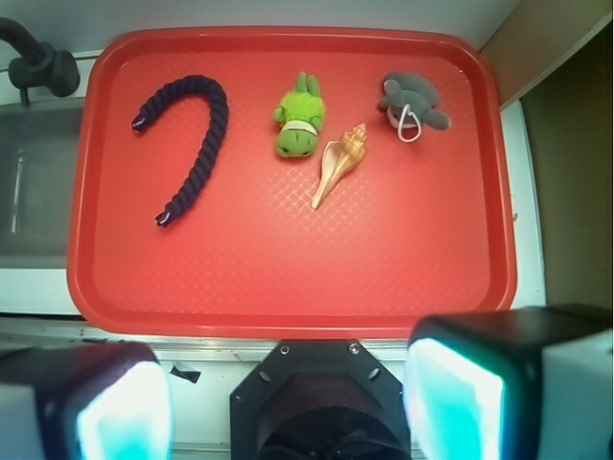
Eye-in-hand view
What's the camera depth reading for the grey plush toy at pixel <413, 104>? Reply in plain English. Roughly 29.0 cm.
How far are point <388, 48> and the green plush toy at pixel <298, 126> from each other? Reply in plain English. Looks like 14.6 cm.
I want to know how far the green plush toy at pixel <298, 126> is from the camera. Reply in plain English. The depth is 29.6 cm.
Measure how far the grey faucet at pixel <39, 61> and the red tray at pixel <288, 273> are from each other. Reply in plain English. ~32.8 cm
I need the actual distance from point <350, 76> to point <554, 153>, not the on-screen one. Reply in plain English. They're about 22.3 cm apart.
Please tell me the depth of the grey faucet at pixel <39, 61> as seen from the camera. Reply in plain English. 28.9 cm.
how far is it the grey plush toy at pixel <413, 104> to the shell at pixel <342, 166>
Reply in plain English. Close to 8.7 cm.
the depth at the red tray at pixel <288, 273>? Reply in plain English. Estimated at 30.3 cm.
